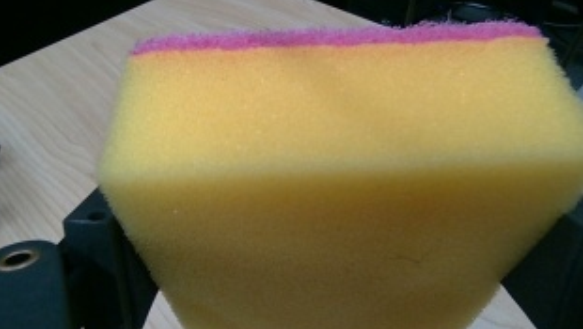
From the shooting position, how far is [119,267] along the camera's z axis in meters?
0.072

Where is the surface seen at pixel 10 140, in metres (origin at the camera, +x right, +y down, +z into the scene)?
(-0.249, -0.022, 0.360)

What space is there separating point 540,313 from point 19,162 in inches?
15.07

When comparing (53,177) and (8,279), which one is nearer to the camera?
(8,279)

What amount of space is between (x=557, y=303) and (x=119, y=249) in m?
0.078

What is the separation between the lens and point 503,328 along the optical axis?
9.17 inches

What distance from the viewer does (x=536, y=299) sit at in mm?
77

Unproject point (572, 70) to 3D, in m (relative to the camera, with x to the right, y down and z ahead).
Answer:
(1.034, -0.346, 1.485)

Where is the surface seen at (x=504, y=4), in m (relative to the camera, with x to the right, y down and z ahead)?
(0.846, -0.634, 1.597)

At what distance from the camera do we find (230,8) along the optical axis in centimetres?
51.0

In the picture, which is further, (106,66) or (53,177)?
(106,66)

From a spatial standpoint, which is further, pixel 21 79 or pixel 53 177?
pixel 21 79

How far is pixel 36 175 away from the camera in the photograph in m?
0.330

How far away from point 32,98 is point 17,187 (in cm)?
12.0

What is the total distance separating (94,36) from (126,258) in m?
0.478

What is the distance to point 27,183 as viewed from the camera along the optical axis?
1.065 feet

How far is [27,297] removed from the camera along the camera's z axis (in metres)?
0.057

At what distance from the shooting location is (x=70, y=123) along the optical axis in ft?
1.219

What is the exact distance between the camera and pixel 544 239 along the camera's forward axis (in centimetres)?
7.4

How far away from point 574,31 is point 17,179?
196.7cm

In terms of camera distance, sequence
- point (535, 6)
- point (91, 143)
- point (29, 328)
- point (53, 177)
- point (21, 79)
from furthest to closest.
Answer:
point (535, 6) > point (21, 79) > point (91, 143) > point (53, 177) > point (29, 328)

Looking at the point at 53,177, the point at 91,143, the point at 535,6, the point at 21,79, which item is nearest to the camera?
the point at 53,177

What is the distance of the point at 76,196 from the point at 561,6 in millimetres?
2096
